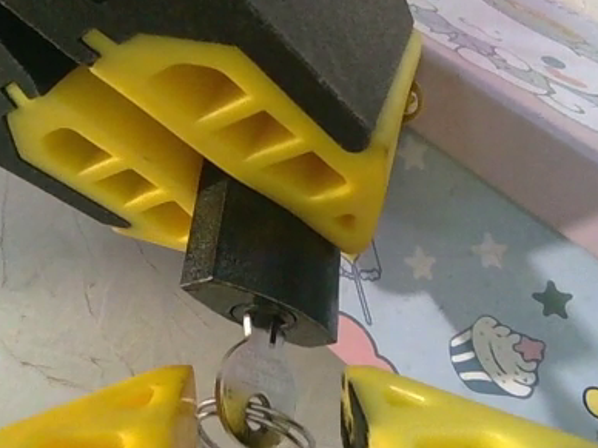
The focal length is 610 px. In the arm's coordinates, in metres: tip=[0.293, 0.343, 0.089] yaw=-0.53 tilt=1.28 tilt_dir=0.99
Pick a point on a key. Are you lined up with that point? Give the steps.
Key: pixel (255, 374)
Going straight down, the gripper lands at: (269, 398)
Gap right in the picture ≈ -0.002 m
Gap up in the picture ≈ 0.002 m
Picture right, in the arm's axes = (cos(yaw), sin(yaw)) = (cos(-0.53), sin(-0.53)) = (0.863, -0.506)
Picture up, in the arm's axes = (-sin(yaw), cos(yaw)) = (0.506, 0.863)
Move = gap right × picture right + gap up × picture up = -0.002 × (0.863, -0.506) + 0.002 × (0.506, 0.863) = (-0.001, 0.003) m
New position = tip + move = (0.293, 0.343) + (-0.001, 0.003) = (0.292, 0.346) m
Distance to move = √((-0.001)² + 0.003²) = 0.003 m
Lined up (within 0.02 m)? 0.003 < 0.02, so yes
